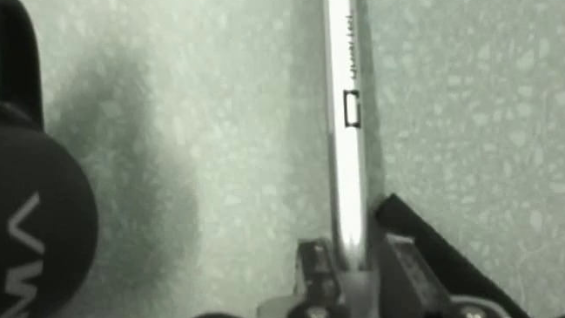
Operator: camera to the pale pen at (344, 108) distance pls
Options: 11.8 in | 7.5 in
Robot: 7.5 in
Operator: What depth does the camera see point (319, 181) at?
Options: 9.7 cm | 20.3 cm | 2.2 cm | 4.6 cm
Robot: 20.3 cm
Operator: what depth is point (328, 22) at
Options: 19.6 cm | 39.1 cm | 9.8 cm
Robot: 19.6 cm
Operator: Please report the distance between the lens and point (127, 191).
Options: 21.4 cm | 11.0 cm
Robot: 21.4 cm
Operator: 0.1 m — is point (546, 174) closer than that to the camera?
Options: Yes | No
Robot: No
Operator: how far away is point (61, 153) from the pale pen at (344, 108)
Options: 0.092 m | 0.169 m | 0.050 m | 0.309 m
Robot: 0.092 m
